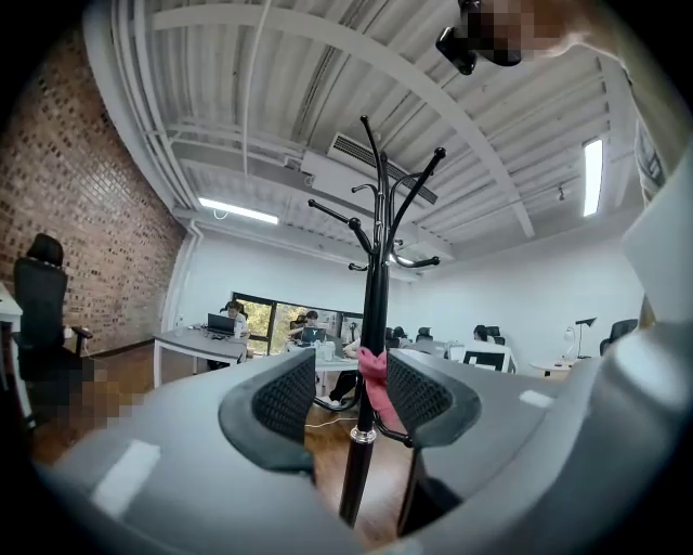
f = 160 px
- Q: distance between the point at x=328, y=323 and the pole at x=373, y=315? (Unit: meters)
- Roughly 3.88 m in a straight line.
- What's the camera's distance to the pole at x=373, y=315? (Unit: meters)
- 0.31 m or so.
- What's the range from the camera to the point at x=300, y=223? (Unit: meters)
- It's about 3.34 m away.
